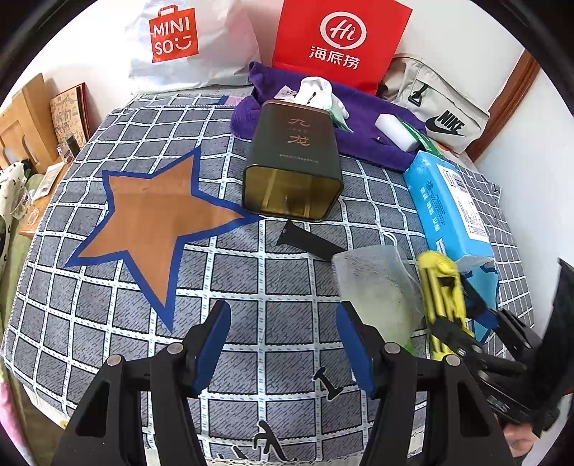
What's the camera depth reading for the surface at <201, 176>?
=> Depth: 8.4 in.
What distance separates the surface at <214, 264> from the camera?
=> Maybe 6.9 in.
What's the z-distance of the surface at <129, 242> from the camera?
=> The depth is 6.5 in.
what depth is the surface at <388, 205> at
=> About 9.9 in from the camera.
